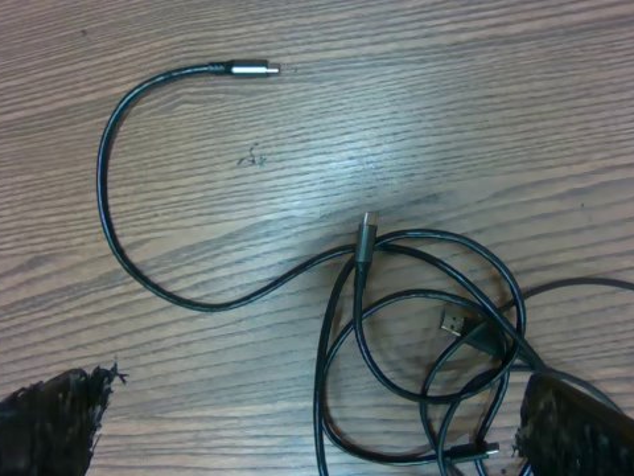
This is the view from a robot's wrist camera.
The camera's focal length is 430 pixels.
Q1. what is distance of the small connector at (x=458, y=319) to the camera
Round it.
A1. About 10 inches.

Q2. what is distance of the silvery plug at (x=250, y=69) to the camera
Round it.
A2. About 10 inches.

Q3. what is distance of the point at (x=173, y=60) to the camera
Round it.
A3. About 11 inches.

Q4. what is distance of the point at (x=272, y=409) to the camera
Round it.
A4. About 11 inches.

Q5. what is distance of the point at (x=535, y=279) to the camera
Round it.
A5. About 10 inches.

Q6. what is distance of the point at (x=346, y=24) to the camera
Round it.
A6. About 10 inches.

